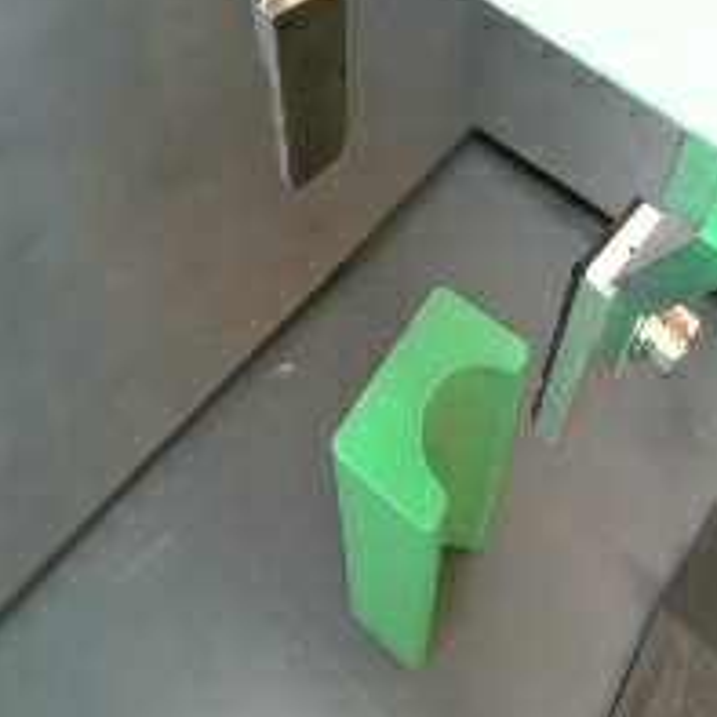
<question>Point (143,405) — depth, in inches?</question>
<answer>10.7</answer>
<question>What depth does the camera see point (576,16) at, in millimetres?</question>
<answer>71</answer>
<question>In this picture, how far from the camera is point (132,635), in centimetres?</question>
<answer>24.2</answer>
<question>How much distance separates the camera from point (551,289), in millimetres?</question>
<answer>322</answer>
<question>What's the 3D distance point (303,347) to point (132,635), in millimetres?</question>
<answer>133</answer>
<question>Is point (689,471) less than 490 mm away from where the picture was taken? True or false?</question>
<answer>true</answer>
